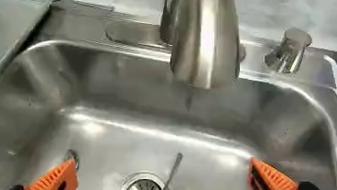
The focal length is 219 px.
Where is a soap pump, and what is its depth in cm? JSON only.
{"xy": [289, 51], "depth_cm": 35.0}
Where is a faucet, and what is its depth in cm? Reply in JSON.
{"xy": [206, 23], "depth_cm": 14.9}
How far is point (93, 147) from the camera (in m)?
0.522
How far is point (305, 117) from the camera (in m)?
0.369
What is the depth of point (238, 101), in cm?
42.1
